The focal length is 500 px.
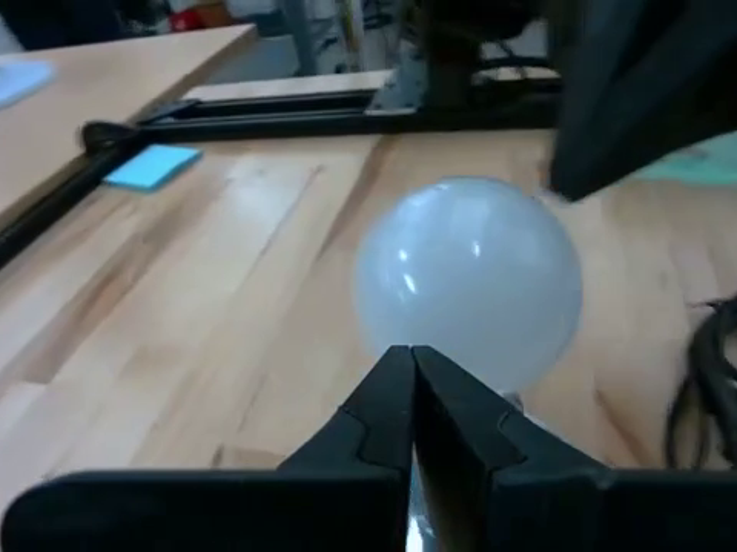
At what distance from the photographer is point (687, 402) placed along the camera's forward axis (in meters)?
0.234

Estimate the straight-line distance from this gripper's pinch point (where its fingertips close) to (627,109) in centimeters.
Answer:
7.5

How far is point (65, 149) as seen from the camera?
0.608 meters

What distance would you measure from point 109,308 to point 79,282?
0.184ft

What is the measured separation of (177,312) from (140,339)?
30 mm

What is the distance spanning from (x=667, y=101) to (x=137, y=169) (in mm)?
521

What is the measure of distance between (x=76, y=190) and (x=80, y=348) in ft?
0.793

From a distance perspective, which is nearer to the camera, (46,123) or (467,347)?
(467,347)

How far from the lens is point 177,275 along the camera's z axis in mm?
377

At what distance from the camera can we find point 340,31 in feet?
8.254

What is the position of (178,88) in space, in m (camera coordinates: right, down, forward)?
(-0.284, -0.281, 0.741)

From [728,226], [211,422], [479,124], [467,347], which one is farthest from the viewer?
[479,124]

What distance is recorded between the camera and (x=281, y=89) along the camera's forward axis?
0.638 metres

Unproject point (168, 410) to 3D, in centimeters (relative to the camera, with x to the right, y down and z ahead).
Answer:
(-11.4, 7.6, 27.9)

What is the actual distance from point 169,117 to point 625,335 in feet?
1.778

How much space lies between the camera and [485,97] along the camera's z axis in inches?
18.91

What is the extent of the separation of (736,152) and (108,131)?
23.35 inches

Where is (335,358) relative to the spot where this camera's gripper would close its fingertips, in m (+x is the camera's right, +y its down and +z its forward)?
(-0.029, 0.028, 0.181)

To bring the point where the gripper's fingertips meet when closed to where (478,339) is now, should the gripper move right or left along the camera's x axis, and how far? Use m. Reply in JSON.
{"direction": "right", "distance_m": 0.018}

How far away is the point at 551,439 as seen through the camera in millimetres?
65

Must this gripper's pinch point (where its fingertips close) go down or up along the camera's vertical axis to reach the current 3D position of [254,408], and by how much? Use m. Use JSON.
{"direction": "down", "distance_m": 0.053}

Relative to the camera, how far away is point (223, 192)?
0.466 m

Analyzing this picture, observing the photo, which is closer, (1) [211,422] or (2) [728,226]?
(1) [211,422]

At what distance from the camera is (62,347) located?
336 millimetres

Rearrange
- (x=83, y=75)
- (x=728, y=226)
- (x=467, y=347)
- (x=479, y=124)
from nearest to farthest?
1. (x=467, y=347)
2. (x=728, y=226)
3. (x=479, y=124)
4. (x=83, y=75)

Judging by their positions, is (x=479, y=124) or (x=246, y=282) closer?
(x=246, y=282)

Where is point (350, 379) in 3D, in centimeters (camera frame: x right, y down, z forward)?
(-1.0, 5.8, 27.6)
